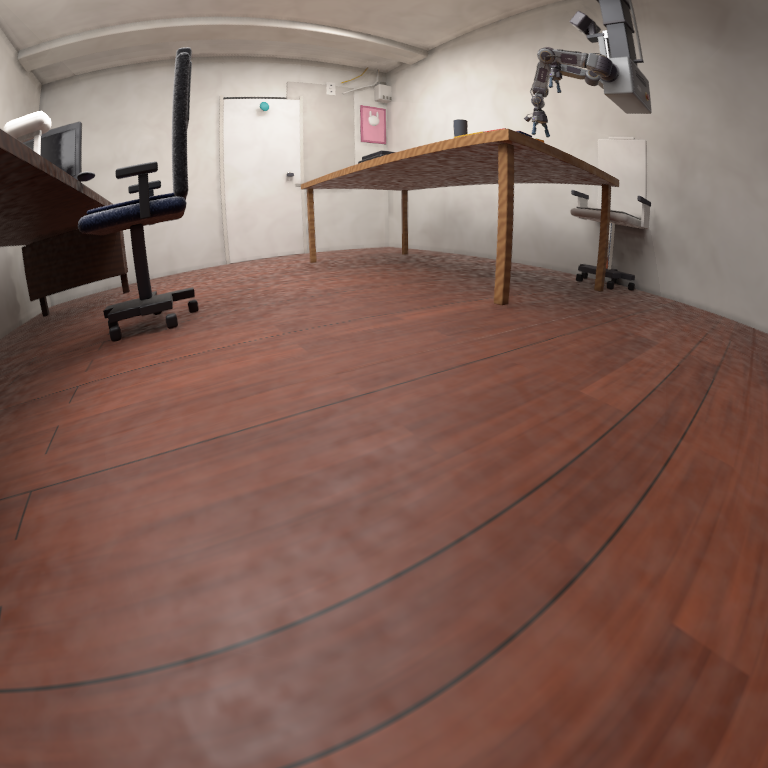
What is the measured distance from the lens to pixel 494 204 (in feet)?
10.424

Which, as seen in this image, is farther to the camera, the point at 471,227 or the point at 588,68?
the point at 471,227

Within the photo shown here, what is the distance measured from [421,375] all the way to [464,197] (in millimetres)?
3427

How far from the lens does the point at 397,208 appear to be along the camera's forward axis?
4.503m

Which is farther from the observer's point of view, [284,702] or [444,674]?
[444,674]

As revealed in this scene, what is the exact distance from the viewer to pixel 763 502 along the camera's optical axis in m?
0.333

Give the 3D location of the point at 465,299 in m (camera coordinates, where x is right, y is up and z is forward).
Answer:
(0.367, 0.380, 1.557)

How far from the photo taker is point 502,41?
2256mm

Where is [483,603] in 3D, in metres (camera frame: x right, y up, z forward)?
(0.100, -0.221, 0.306)

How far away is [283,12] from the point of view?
6.601 ft

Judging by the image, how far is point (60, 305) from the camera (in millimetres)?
2635

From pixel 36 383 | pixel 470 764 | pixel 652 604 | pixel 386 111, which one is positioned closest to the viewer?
pixel 470 764

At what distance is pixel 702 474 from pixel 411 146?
4.706 metres

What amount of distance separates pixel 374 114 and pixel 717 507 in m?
5.326

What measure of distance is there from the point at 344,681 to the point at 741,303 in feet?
9.437

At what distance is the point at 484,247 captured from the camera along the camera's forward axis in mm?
3469

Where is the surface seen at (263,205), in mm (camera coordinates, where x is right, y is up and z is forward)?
(-1431, 2120, 3739)

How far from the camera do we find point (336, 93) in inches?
140.62

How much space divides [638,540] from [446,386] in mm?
493

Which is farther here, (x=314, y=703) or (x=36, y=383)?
(x=36, y=383)

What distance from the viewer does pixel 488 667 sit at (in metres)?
0.241

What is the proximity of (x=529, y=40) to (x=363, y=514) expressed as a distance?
3.970m

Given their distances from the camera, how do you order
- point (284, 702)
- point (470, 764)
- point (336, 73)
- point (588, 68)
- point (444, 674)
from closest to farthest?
1. point (470, 764)
2. point (284, 702)
3. point (444, 674)
4. point (588, 68)
5. point (336, 73)
